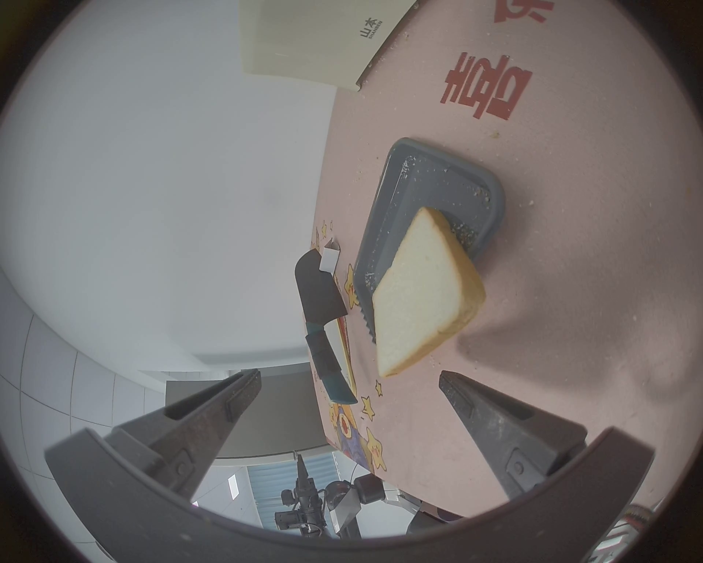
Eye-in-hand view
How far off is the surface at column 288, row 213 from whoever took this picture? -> about 494 mm
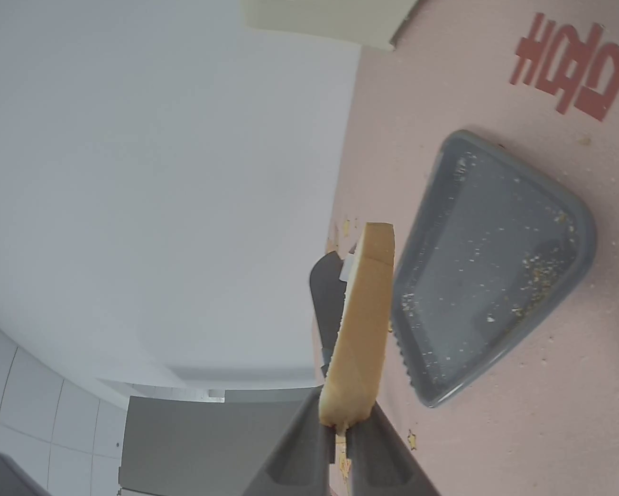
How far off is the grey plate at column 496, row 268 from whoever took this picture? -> about 98 mm
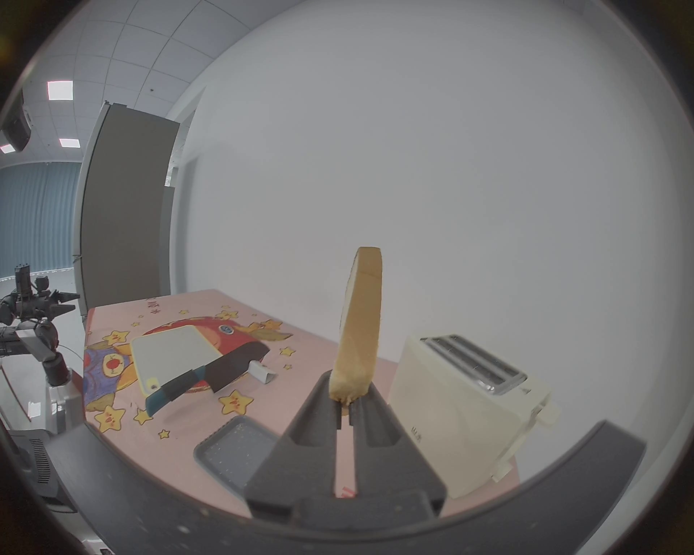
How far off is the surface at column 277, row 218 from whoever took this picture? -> about 608 mm
